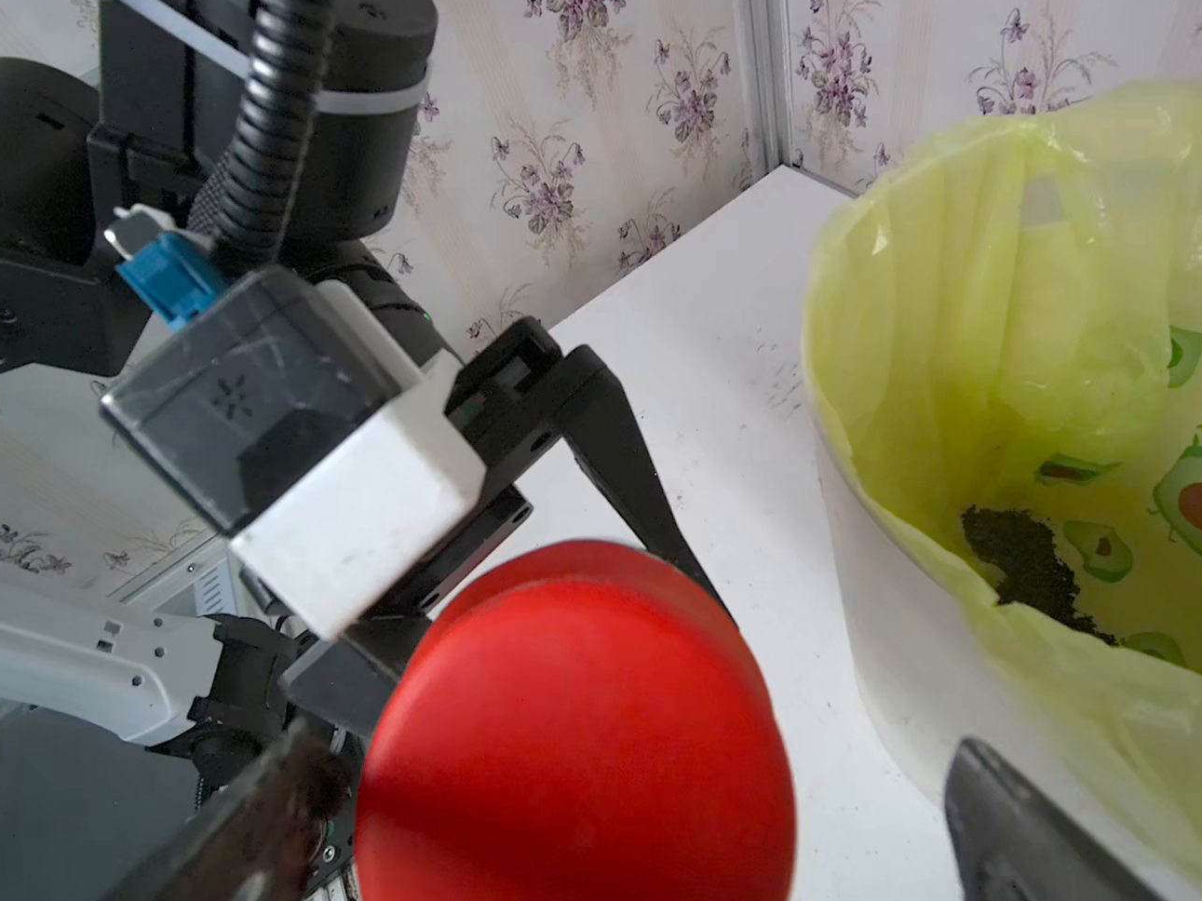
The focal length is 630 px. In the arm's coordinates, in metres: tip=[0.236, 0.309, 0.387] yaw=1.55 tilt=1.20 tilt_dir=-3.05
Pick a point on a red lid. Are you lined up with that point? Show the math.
Red lid: at (578, 786)
Spot straight below the gripper: (629, 774)
Offset right in the image ~ -0.006 m
Offset up in the image ~ -0.003 m
Image right, in the arm's axes = (cos(yaw), sin(yaw)) = (cos(1.55), sin(1.55)) = (0.021, 1.000)
Image up, in the arm's axes = (-sin(yaw), cos(yaw)) = (-1.000, 0.021)
Move = offset right * image right + offset up * image up = -0.006 * (0.021, 1.000) + (-0.003) * (-1.000, 0.021) = (0.003, -0.006) m
New position = tip + move = (0.236, 0.309) + (0.003, -0.006) = (0.239, 0.303) m
Distance to move = sqrt(0.003**2 + (-0.006)**2) = 0.007 m
Lined up (within 0.02 m)? 0.007 < 0.02, so yes
